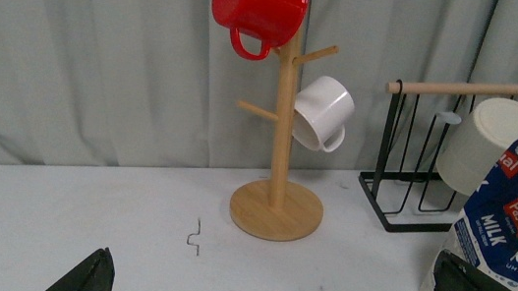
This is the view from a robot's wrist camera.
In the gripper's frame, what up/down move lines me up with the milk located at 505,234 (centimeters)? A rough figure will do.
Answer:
down 12
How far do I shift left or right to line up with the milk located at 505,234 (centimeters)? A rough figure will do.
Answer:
right 20
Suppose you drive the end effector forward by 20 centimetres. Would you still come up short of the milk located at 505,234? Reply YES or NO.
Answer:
NO.
